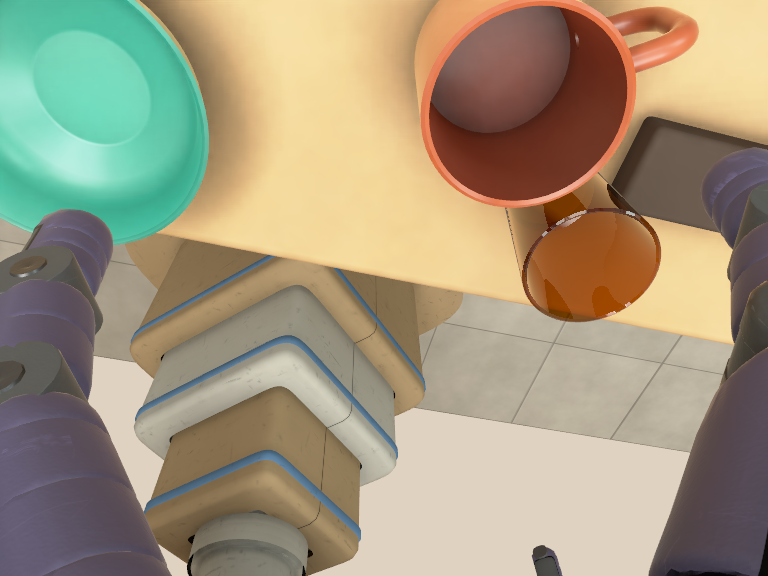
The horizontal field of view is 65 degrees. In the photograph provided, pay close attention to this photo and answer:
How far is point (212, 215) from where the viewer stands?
14.47 inches

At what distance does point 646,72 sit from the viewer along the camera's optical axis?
0.322m

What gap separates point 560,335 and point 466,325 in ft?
0.780

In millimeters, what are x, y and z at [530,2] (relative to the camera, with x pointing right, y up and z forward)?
(54, 106, 222)

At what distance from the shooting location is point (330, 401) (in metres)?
0.722

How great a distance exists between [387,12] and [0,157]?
21.8 cm

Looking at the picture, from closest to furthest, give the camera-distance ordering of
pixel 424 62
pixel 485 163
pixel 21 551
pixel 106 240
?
pixel 21 551, pixel 106 240, pixel 424 62, pixel 485 163

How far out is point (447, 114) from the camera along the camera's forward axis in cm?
32.7

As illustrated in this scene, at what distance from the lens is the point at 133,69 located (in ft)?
1.017

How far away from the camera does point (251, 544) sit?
0.612 meters

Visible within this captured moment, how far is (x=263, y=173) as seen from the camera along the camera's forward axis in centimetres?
35.2

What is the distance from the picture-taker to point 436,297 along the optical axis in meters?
1.158

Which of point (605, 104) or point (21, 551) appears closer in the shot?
point (21, 551)

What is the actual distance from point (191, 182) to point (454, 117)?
0.144m

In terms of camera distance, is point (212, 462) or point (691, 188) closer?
point (691, 188)

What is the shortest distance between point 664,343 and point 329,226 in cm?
135.5

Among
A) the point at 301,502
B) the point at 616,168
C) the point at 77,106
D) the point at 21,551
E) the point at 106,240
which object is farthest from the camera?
the point at 301,502

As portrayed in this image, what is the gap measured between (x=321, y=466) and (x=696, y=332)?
1.432ft

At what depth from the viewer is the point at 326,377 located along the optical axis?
28.54 inches

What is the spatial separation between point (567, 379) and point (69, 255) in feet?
5.133

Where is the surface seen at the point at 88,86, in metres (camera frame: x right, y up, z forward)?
(-0.155, 0.106, 0.315)

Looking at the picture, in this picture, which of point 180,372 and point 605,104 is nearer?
point 605,104

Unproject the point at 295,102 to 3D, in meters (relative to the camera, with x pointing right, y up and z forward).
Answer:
(-0.049, 0.102, 0.328)
